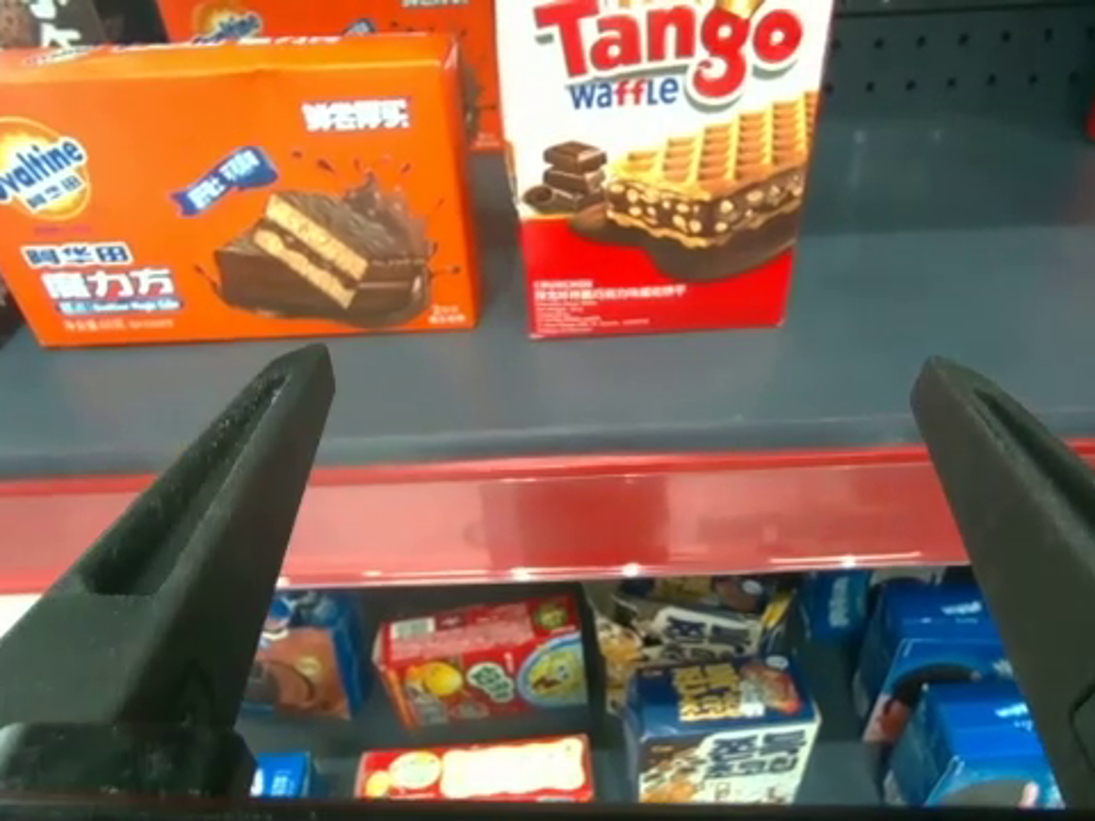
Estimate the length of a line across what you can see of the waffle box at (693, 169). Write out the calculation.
True span ≈ 9.8 cm
Edges: (507, 169), (808, 169)
Span in pixels = 808 - 507 = 301 px
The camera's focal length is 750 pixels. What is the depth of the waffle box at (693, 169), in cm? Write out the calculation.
Depth = focal length × true span / span in pixels = 750 × 9.8 / 301 = 24.4 cm
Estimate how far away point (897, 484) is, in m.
0.238
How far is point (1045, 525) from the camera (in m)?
0.090
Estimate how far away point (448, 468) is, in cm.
23.8
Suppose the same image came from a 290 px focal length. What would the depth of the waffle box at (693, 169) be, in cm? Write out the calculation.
Depth = focal length × true span / span in pixels = 290 × 9.8 / 301 = 9.4 cm
